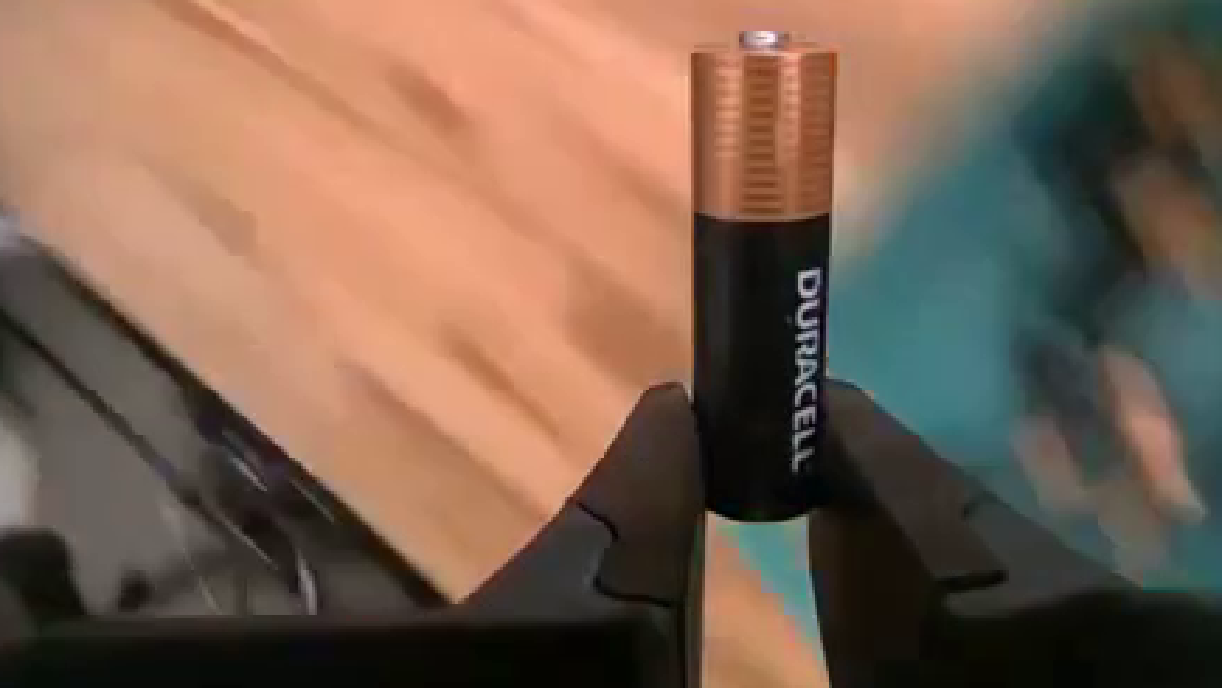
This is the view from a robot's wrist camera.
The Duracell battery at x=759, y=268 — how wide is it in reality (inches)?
0.5 inches
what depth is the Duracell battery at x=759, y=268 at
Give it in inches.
3.5 inches.
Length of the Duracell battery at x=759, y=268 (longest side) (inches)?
I make the Duracell battery at x=759, y=268 about 1.9 inches.
